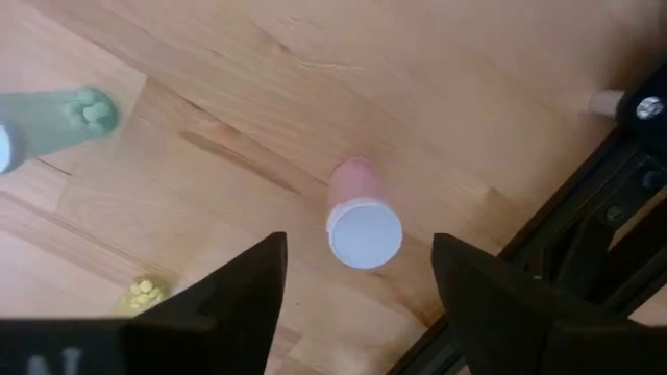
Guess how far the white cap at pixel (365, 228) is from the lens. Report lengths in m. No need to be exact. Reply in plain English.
Around 0.12 metres.

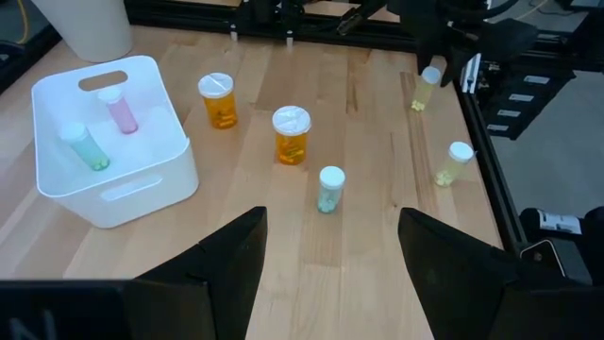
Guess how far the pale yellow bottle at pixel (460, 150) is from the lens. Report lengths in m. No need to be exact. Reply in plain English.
Around 0.36 metres.

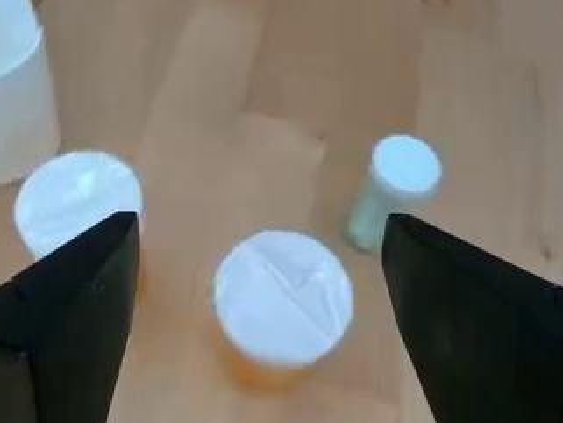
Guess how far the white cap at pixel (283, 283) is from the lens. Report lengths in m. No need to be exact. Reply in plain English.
Around 0.19 metres.

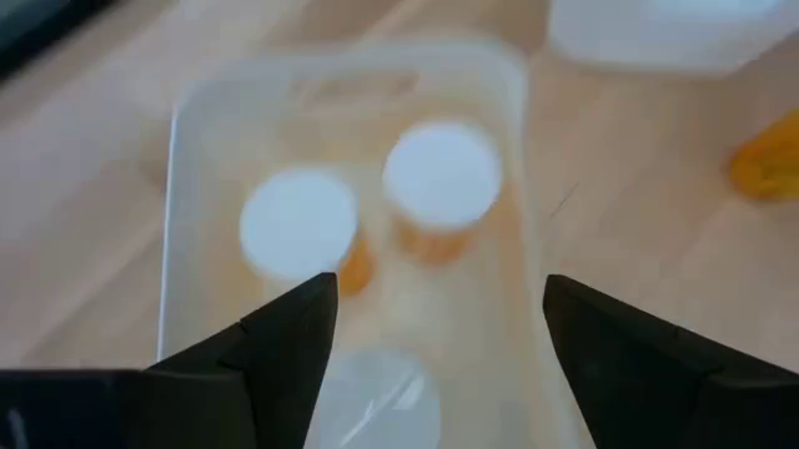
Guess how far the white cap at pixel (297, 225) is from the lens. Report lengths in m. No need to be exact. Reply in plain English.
Around 0.15 metres.

